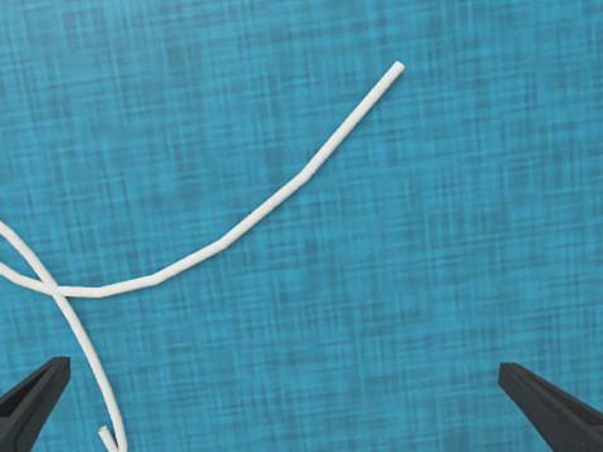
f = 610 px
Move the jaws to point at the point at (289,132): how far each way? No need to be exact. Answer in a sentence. Shift it 1 centimeter right and 4 centimeters up.
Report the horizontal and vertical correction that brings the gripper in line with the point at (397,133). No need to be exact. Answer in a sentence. That's 5 centimeters right and 4 centimeters up.
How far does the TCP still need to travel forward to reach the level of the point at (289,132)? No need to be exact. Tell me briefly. 12 centimeters more.
